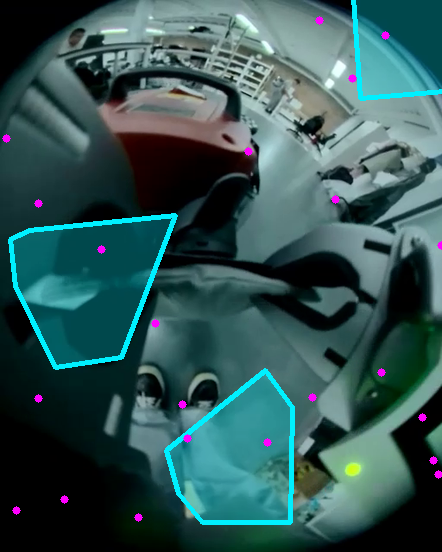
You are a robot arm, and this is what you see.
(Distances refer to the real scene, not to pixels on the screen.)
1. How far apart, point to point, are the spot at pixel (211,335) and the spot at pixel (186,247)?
43.9 centimeters
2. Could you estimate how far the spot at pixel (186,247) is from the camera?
8.2 centimeters
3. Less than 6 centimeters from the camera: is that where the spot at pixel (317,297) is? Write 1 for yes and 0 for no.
0
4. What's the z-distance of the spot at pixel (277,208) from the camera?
73.6 centimeters
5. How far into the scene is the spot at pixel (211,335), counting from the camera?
45.3 centimeters
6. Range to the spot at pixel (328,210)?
107.2 centimeters
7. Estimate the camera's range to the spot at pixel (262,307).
8.8 centimeters
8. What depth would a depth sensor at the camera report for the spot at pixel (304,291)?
8.8 centimeters
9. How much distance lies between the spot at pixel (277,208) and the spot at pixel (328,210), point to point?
90.6 centimeters
